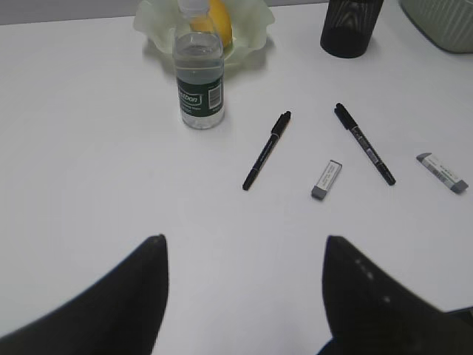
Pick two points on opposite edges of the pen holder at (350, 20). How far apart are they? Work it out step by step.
Actual size: about 7.4 cm
Edge pixels: (325, 19), (372, 31)
Size in pixels = sqrt((372 - 325)^2 + (31 - 19)^2) = 49 px
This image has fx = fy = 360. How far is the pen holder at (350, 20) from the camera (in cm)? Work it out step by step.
Distance = focal length * actual size / size in pixels = 360 * 7.4 / 49 = 54.4 cm
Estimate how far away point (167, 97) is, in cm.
51.8
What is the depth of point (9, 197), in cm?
40.8
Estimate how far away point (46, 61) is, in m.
0.560
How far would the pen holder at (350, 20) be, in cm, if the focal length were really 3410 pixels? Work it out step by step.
Distance = focal length * actual size / size in pixels = 3410 * 7.4 / 49 = 515.0 cm
